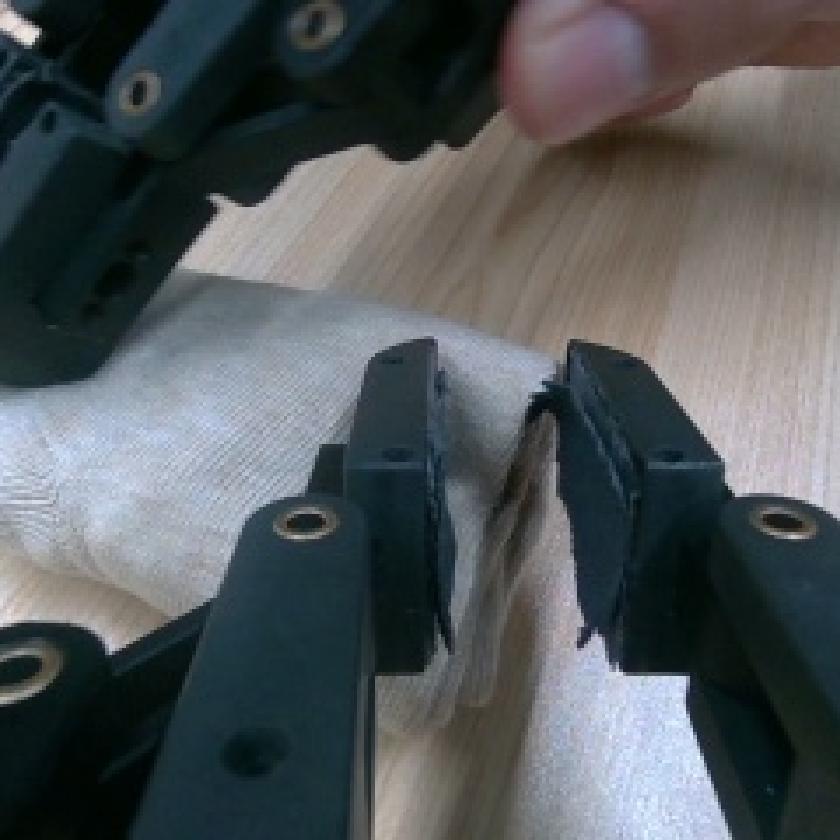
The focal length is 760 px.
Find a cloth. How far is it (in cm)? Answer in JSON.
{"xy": [110, 470], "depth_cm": 8.9}
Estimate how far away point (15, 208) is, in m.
0.08
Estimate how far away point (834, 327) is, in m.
0.15
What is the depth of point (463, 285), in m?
0.15
